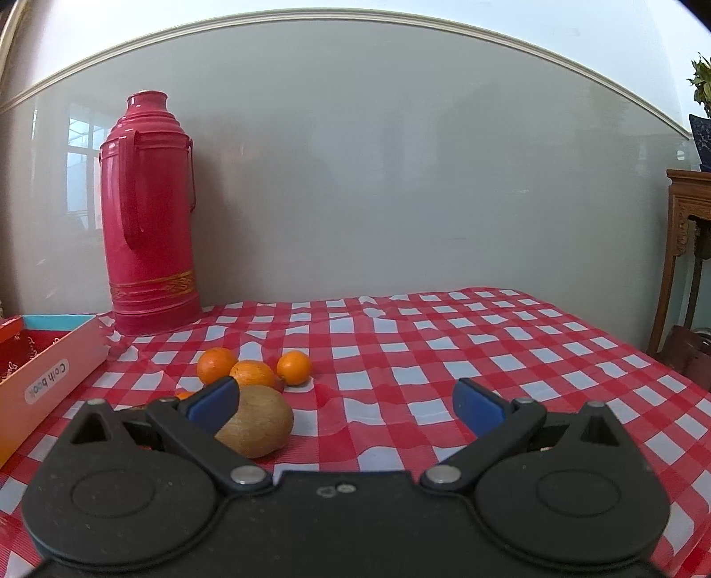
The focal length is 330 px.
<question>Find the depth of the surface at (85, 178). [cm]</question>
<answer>46.6 centimetres</answer>
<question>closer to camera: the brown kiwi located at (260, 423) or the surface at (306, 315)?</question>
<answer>The brown kiwi located at (260, 423)</answer>
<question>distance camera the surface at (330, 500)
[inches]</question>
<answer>2.0 inches</answer>
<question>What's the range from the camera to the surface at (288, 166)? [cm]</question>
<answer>51.7 centimetres</answer>
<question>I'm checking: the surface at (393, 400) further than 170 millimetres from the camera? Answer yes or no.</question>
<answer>Yes</answer>
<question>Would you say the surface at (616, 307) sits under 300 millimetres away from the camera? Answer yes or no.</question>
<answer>No</answer>
